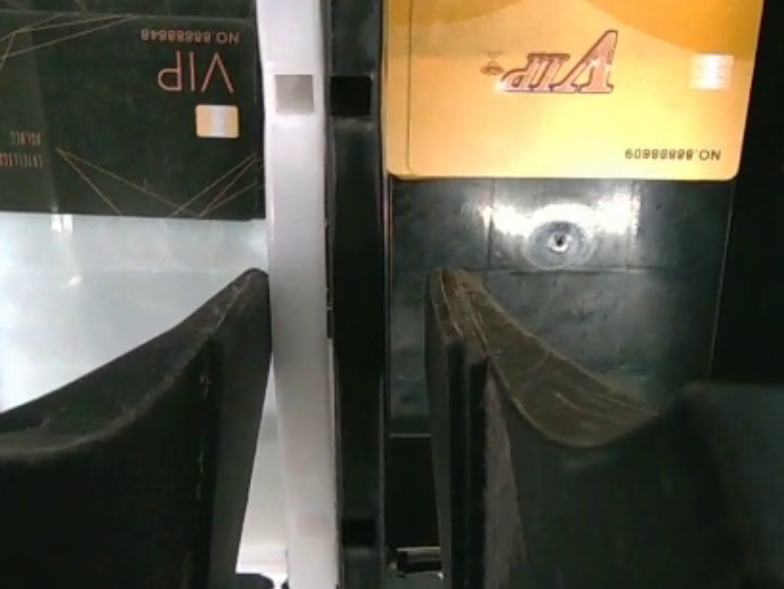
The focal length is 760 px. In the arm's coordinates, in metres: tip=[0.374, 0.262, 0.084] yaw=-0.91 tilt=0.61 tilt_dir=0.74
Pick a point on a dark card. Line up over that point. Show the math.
Dark card: at (127, 113)
Going straight down, the gripper lands at: (348, 283)
Offset right in the image ≈ -0.065 m
Offset up in the image ≈ 0.024 m
Image right, in the arm's axes = (cos(yaw), sin(yaw)) = (cos(-0.91), sin(-0.91)) = (0.614, -0.790)
Image up, in the arm's axes = (-sin(yaw), cos(yaw)) = (0.790, 0.614)
Move = offset right × image right + offset up × image up = -0.065 × (0.614, -0.790) + 0.024 × (0.790, 0.614) = (-0.021, 0.066) m
Goal = tip + move = (0.374, 0.262) + (-0.021, 0.066) = (0.353, 0.328) m
Distance to move = √((-0.021)² + 0.066²) = 0.069 m
Lined up before the move (within 0.02 m)? 0.069 ≥ 0.02, so no
